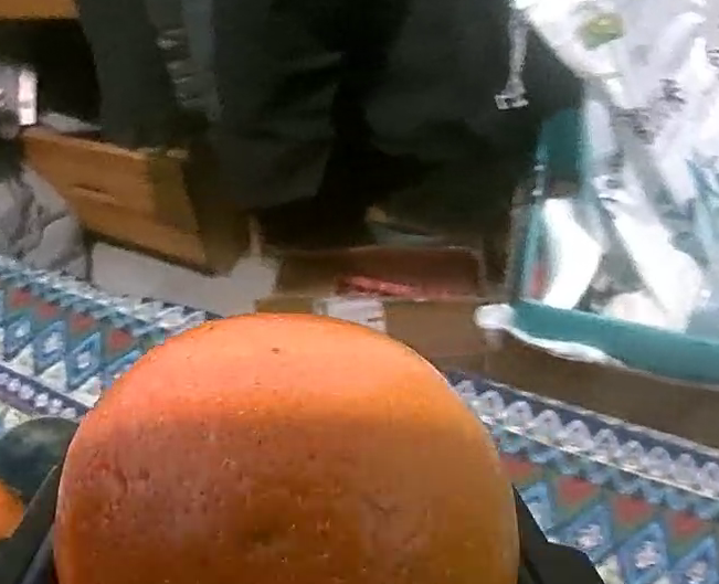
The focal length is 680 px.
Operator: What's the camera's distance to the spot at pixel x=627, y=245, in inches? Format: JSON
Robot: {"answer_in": 20.7}
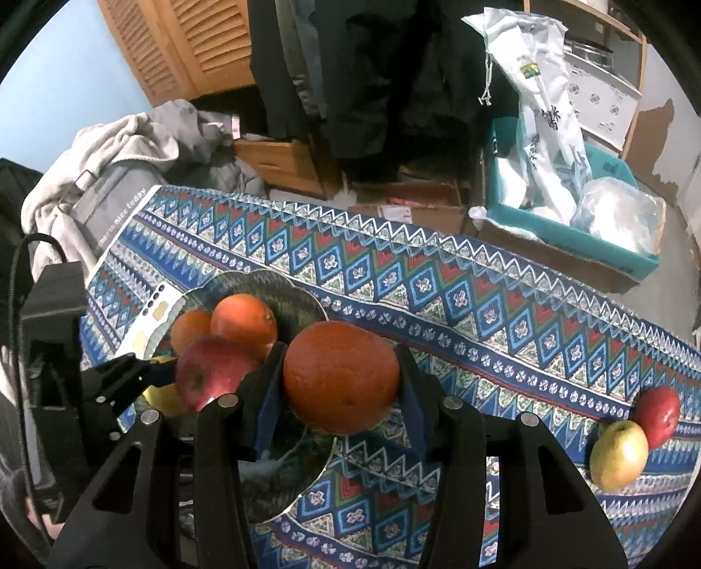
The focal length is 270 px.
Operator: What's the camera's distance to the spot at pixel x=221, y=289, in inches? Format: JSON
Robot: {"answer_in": 10.4}
